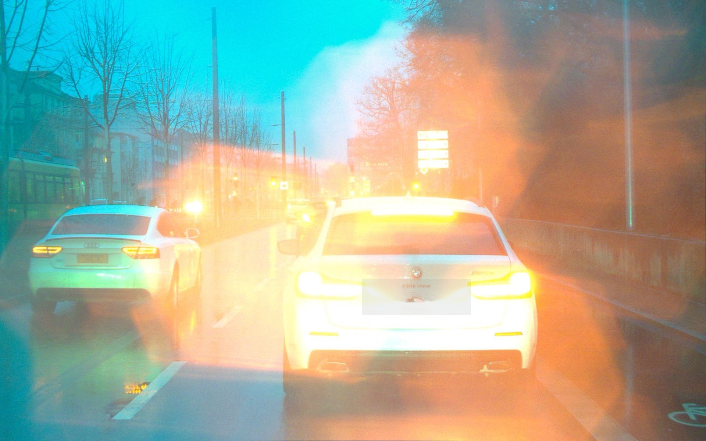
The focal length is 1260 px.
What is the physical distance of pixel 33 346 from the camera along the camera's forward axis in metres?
14.6

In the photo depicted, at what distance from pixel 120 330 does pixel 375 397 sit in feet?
23.5

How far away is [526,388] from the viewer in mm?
8131

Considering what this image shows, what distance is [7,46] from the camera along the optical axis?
22046mm

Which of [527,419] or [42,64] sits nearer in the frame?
[527,419]

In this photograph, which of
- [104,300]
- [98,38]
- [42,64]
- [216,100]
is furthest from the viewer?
[216,100]

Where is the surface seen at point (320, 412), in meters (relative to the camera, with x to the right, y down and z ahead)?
(-0.19, 1.25, 8.06)

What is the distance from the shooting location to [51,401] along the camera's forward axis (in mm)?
14684

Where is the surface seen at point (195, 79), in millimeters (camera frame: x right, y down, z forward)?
(-5205, -4534, 42235)

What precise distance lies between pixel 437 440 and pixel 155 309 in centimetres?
726

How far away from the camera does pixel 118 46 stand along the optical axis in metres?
31.8

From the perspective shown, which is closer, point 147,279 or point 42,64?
point 147,279

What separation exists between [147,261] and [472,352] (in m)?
7.44

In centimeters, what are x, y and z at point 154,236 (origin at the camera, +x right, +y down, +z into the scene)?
(-235, 25, 1511)

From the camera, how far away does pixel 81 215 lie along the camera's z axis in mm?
15221

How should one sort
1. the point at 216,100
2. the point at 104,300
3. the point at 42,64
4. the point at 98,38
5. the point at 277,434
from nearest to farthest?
the point at 277,434 < the point at 104,300 < the point at 42,64 < the point at 98,38 < the point at 216,100

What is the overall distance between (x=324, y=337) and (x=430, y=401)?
80 cm

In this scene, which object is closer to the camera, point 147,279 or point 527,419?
point 527,419

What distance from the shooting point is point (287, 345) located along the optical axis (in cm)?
820

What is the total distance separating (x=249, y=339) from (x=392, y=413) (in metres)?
1.04

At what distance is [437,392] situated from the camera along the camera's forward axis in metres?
8.12

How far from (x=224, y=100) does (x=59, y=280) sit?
37.8m

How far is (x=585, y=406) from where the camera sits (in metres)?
8.01
